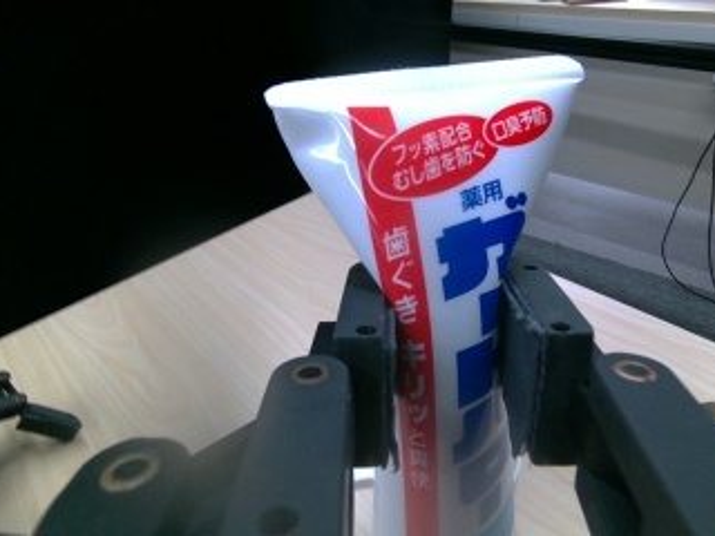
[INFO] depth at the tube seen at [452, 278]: 8.4 centimetres
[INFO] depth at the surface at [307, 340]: 45.5 centimetres
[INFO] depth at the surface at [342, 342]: 7.6 centimetres
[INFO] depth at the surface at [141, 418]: 40.8 centimetres
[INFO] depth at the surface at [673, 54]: 82.5 centimetres
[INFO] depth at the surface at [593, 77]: 130.1 centimetres
